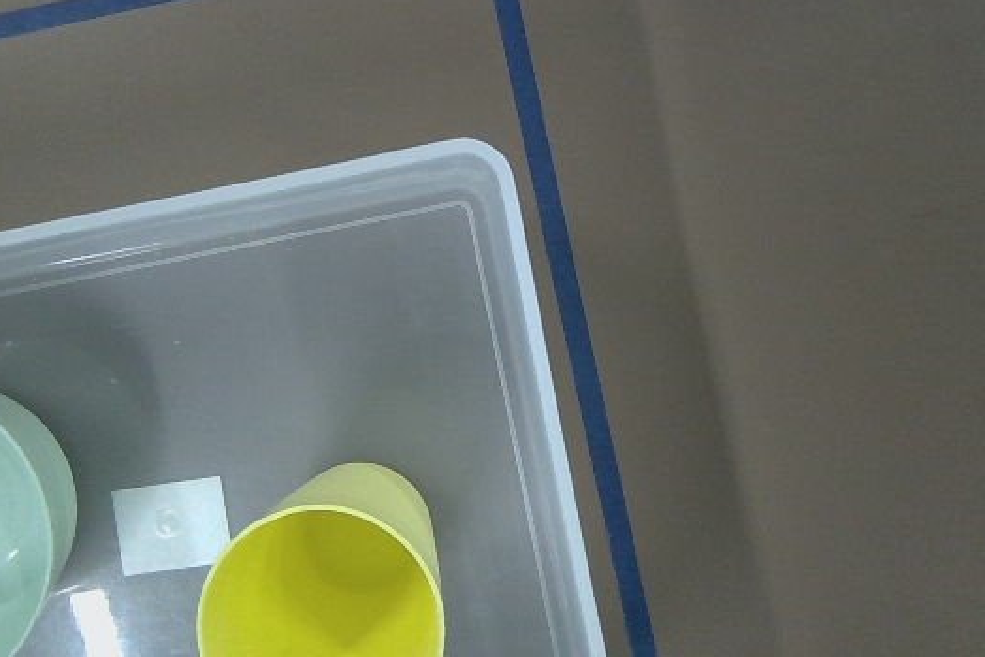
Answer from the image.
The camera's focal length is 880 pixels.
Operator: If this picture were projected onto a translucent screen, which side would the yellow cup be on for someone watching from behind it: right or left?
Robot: Right
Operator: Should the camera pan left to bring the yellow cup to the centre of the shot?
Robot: Yes
